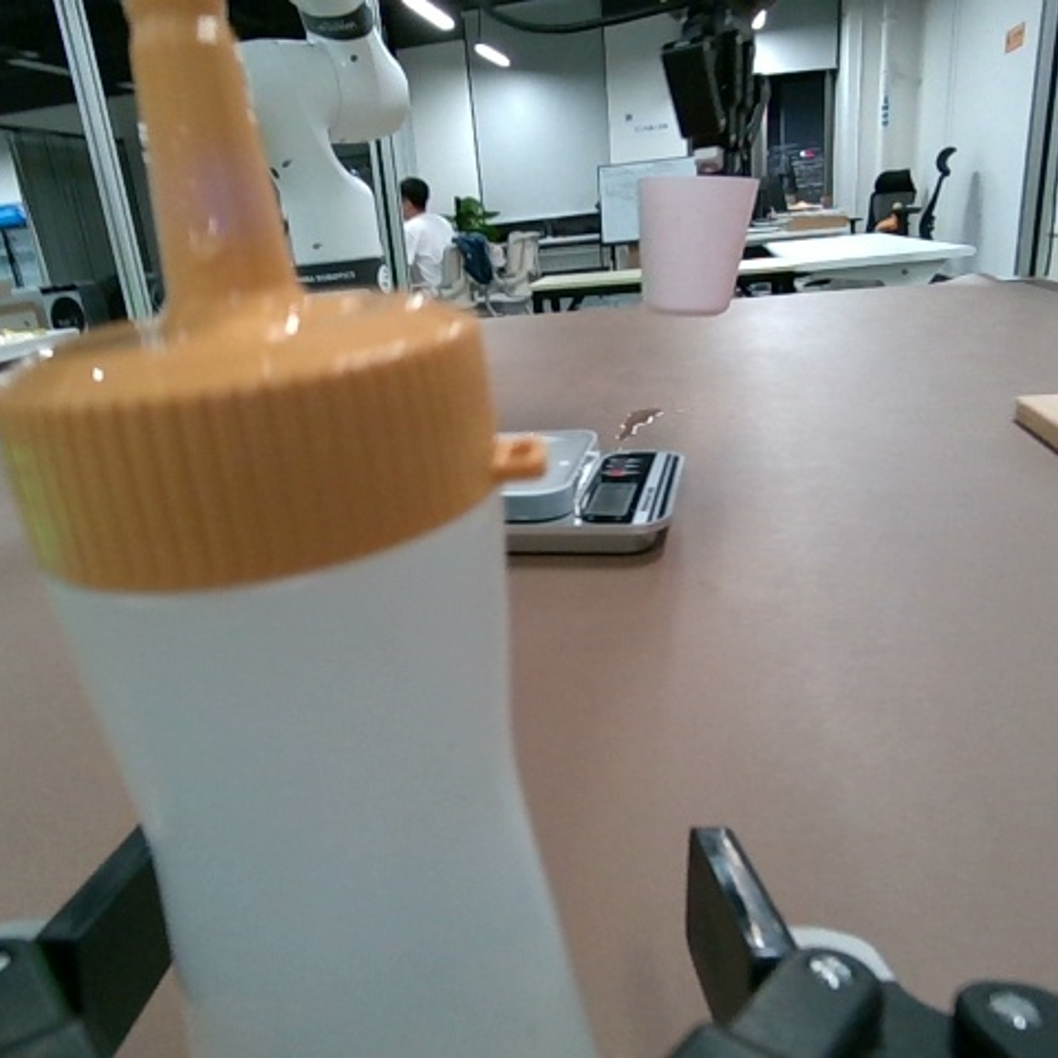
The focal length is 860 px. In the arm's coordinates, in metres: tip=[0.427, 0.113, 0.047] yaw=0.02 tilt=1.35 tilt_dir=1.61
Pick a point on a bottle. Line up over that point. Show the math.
Bottle: pixel (258, 474)
Spot straight below the gripper: (480, 1053)
Offset right in the picture ≈ 0.001 m
Offset up in the picture ≈ -0.066 m (as if seen from straight overhead; perspective puts the point's pixel above the landing spot)
Picture right, in the arm's axes = (cos(yaw), sin(yaw)) = (cos(0.02), sin(0.02)) = (1.000, 0.020)
Picture up, in the arm's axes = (-sin(yaw), cos(yaw)) = (-0.020, 1.000)
Move = offset right × picture right + offset up × picture up = 0.001 × (1.000, 0.020) + (-0.066) × (-0.020, 1.000) = (0.002, -0.066) m
New position = tip + move = (0.427, 0.113) + (0.002, -0.066) = (0.429, 0.047) m
Distance to move = √(0.002² + (-0.066)²) = 0.066 m
Lined up already (within 0.02 m)? 0.066 ≥ 0.02, so no
